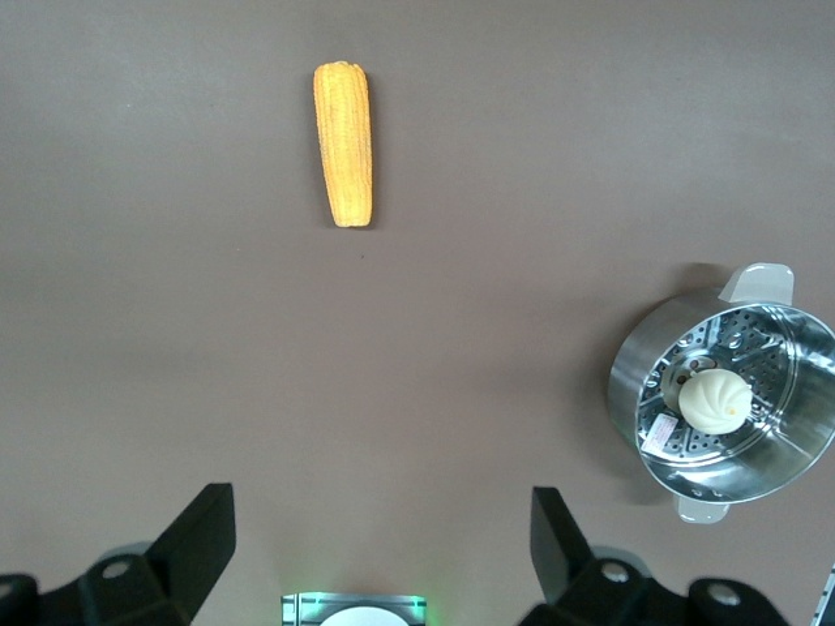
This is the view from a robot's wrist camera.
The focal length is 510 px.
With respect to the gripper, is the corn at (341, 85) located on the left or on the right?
Left.
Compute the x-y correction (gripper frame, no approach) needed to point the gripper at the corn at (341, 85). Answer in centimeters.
6.0 centimeters to the left; 23.6 centimeters up.
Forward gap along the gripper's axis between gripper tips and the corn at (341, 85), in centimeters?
Approx. 33.3 centimeters.
